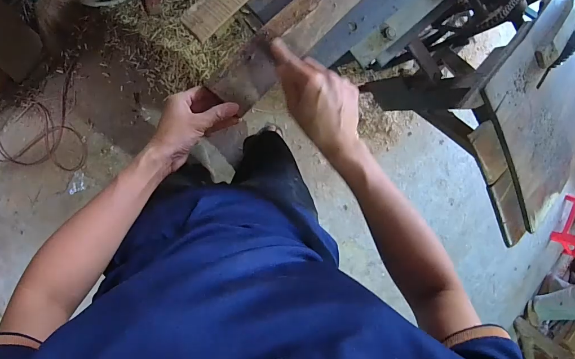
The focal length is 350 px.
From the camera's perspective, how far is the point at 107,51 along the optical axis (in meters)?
1.065

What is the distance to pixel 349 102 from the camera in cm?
41.1

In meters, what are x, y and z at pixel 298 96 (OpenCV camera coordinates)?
(0.013, -0.097, 0.402)

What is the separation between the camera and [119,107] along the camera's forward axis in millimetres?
1124

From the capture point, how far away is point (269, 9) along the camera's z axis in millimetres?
454

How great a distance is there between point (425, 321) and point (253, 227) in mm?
219

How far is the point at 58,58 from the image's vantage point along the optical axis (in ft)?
3.301

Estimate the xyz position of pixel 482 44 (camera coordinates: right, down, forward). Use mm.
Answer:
(1023, -682, 1482)

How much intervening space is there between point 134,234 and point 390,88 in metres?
0.692

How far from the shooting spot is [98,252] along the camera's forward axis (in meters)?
0.309

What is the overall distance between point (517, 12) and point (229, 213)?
0.780 meters

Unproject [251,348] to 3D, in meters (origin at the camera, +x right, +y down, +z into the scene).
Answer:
(-0.018, 0.091, 0.170)

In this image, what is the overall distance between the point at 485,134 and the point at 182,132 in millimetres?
508

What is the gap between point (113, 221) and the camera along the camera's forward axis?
334 mm

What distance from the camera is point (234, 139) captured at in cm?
122.7

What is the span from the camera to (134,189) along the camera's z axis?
13.96 inches
